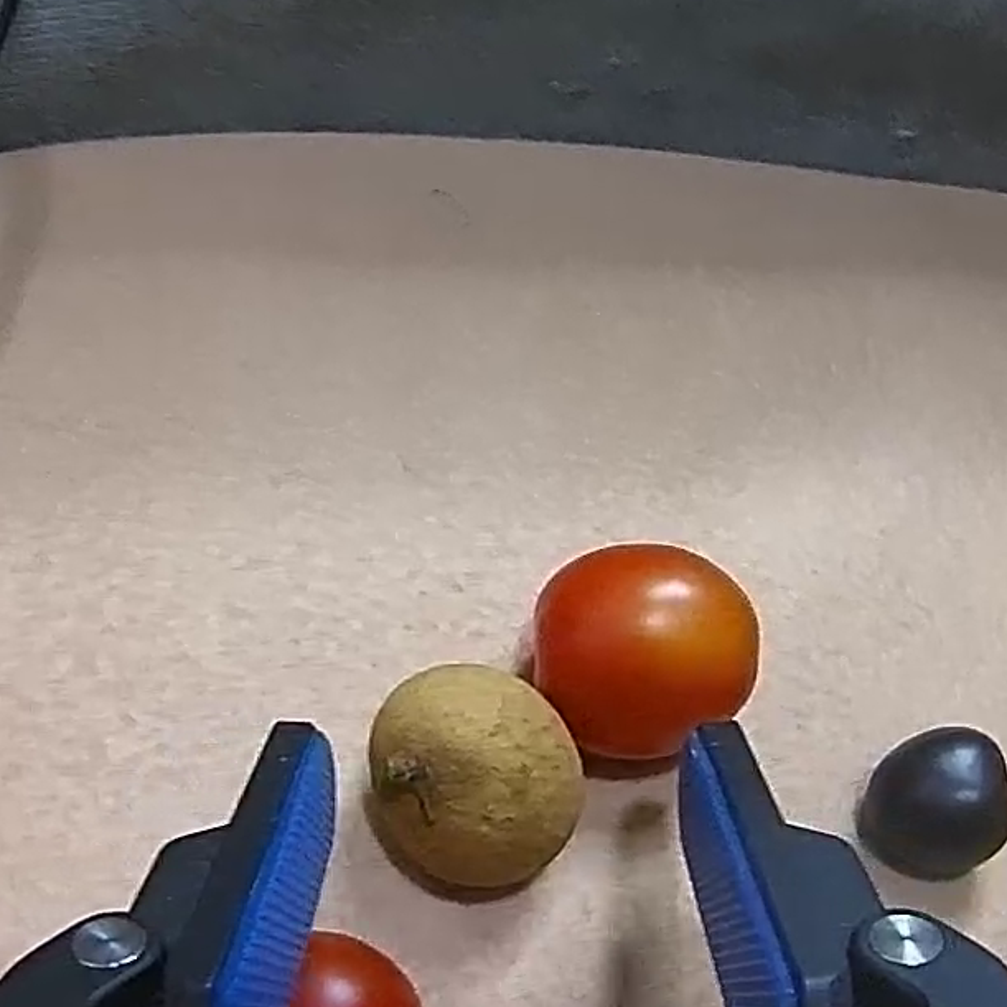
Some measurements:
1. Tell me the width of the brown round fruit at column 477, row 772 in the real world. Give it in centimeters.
2.6
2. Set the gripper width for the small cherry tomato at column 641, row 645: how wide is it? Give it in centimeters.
3.2
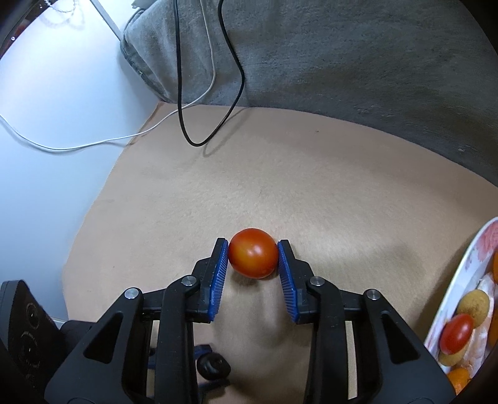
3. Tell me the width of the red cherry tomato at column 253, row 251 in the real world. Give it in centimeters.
3.2
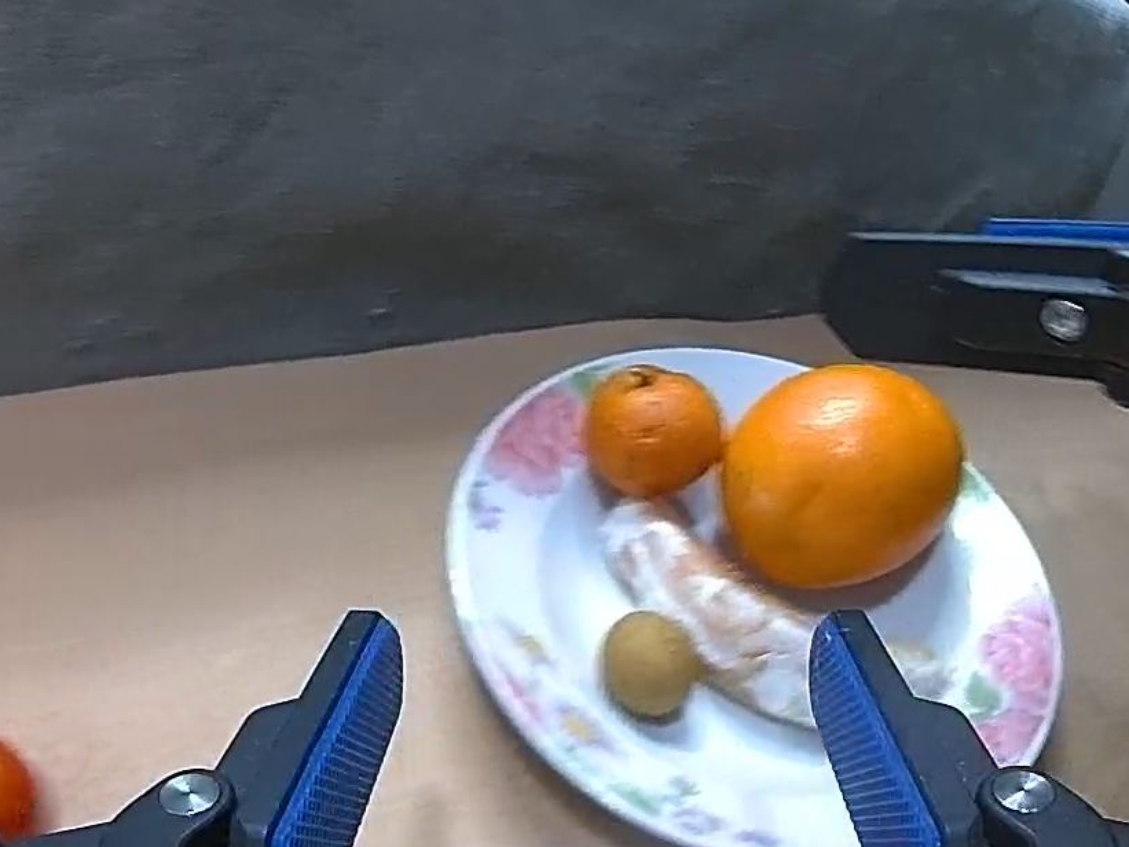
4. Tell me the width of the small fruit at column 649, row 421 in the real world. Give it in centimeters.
3.9
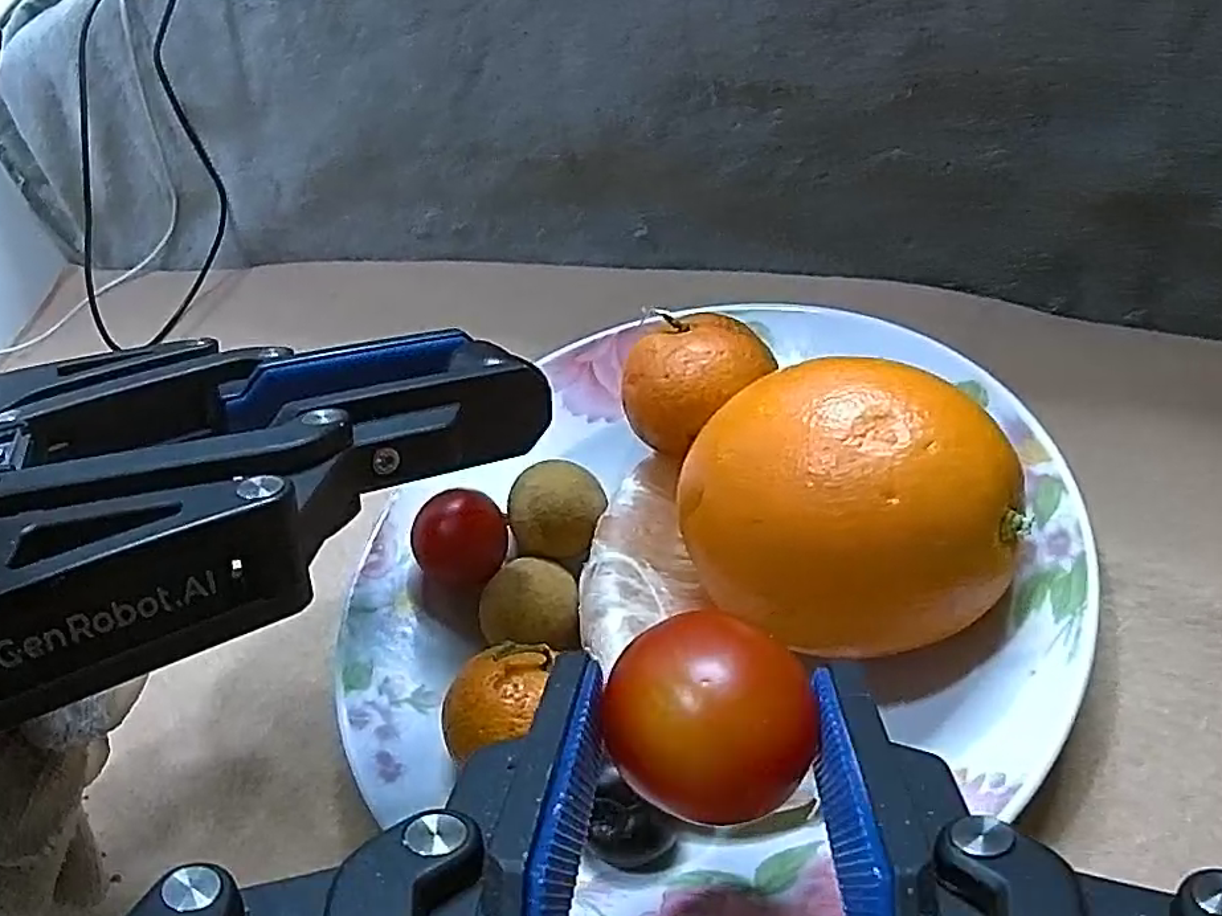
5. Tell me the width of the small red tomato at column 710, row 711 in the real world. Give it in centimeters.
3.1
